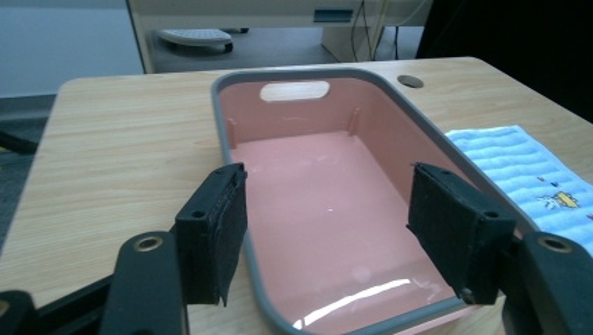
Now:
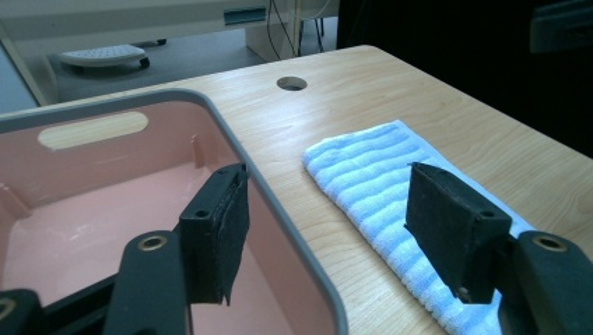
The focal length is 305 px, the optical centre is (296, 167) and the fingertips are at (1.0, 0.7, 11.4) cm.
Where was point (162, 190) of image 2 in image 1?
[322, 149]
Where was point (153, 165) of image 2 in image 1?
[318, 127]
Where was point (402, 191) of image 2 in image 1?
[527, 182]
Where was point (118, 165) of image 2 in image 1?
[296, 122]
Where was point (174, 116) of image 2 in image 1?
[348, 90]
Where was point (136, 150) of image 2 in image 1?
[312, 112]
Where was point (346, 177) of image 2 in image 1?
[477, 163]
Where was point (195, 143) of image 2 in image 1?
[356, 114]
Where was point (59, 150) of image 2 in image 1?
[268, 101]
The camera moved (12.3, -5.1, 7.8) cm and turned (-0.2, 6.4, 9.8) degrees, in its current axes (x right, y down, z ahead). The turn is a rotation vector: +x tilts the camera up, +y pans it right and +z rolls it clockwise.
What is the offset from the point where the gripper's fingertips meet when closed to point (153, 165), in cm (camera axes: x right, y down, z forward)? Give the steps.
Same point in image 1: (318, 127)
Lens distortion: small
Corrected for the turn = (318, 127) rotated by (0.2, -6.4, -9.8) degrees = (277, 126)
Parallax in x = 277 - 153 = 124 px
Pixels from centre = 277 - 296 = -19 px
Depth = (focal length × move right - pixels from centre × move ahead) / parallax = (305 × 12.3 - (-19) × 7.8) / 124 = (3751.5 - (-148.2)) / 124 = 3899.7 / 124 = 31.4 cm
Right of the camera ≈ -15.0 cm
Down from the camera ≈ -0.2 cm
From the fingertips = (right, down, depth) - fingertips = (-15.0, -0.2, 31.4) - (1.0, 0.7, 11.4) = (-16.0, -0.9, 20.0) cm
Between the fingers? no
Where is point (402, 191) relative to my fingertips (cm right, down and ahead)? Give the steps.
Same point in image 1: (527, 182)
Lens distortion: small
Corrected for the turn = (527, 182) rotated by (0.2, -6.4, -9.8) degrees = (477, 146)
Parallax in x = 477 - 402 = 75 px
Pixels from centre = 477 - 296 = 181 px
Depth = (focal length × move right - pixels from centre × move ahead) / parallax = (305 × 12.3 - 181 × 7.8) / 75 = (3751.5 - 1411.8) / 75 = 2339.7 / 75 = 31.2 cm
Right of the camera = (x - centre x) × depth / focal length = (402 - 296) × 31.2 / 305 = 10.8 cm
Down from the camera = (y - centre y) × depth / focal length = (191 - 167) × 31.2 / 305 = 2.5 cm
From the fingertips = (right, down, depth) - fingertips = (10.8, 2.5, 31.2) - (1.0, 0.7, 11.4) = (9.8, 1.8, 19.8) cm
Between the fingers? no
